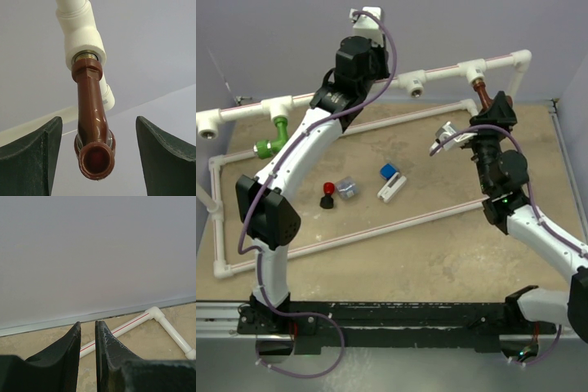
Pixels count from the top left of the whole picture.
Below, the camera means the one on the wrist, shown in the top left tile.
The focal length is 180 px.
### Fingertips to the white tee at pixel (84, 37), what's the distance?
Around 71 mm to the white tee at pixel (84, 37).

